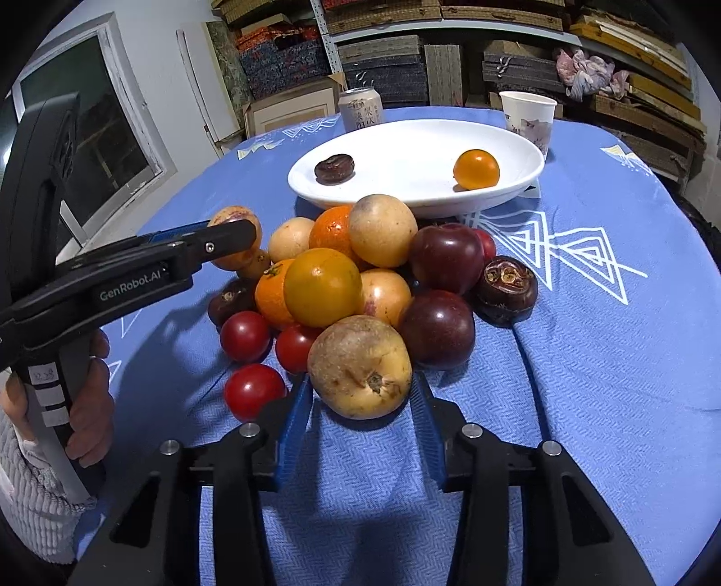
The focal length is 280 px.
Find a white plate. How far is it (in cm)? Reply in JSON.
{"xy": [406, 159], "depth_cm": 28.5}
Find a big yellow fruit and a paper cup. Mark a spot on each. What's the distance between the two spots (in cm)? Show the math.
Big yellow fruit: at (324, 286), depth ≈ 11.8 cm
Paper cup: at (529, 112), depth ≈ 21.1 cm
Offset across the image ≈ 29.3 cm
Depth offset = 21.1 - 11.8 = 9.3 cm
Distance = sqrt(offset across the image^2 + depth offset^2) = sqrt(29.3^2 + 9.3^2) = 30.7 cm
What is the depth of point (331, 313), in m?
0.12
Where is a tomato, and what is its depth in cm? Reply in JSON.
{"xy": [253, 385], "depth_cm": 12.2}
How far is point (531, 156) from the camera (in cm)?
20.2
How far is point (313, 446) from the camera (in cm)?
12.2
